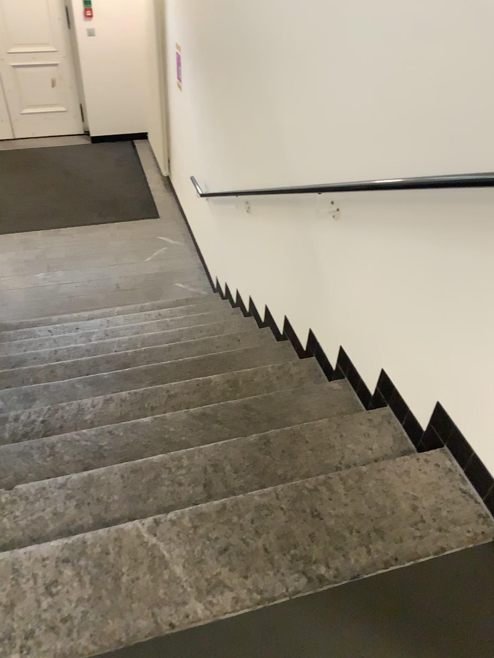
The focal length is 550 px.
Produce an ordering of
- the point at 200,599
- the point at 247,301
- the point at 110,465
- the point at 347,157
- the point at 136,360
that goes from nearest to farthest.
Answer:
the point at 200,599 → the point at 110,465 → the point at 347,157 → the point at 136,360 → the point at 247,301

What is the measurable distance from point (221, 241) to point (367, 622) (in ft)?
10.8

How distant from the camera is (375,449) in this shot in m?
1.80

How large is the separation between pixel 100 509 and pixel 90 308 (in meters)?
2.89

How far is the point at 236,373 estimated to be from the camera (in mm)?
2625

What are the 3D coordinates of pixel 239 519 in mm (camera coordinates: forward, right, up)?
(1453, -18, -525)

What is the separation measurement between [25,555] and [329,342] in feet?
5.19

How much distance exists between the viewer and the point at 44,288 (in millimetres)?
4727

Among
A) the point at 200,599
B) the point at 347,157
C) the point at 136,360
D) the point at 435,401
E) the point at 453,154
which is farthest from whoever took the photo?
the point at 136,360

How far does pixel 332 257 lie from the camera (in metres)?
2.34

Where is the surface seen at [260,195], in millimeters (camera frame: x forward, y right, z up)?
(3174, 81, 737)

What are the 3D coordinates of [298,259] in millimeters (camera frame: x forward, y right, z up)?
(2746, 264, 314)

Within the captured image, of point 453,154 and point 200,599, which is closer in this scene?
point 200,599

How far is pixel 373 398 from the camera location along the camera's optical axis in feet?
6.88

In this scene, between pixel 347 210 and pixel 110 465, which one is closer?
pixel 110 465

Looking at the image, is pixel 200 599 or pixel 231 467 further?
pixel 231 467

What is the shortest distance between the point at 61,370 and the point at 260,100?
1791 mm

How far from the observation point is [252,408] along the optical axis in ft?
7.21

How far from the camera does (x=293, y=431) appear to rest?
1931mm

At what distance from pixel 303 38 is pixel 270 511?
73.5 inches

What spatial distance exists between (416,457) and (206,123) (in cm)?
336

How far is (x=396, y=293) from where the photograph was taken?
185 cm

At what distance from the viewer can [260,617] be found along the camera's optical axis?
1.27m
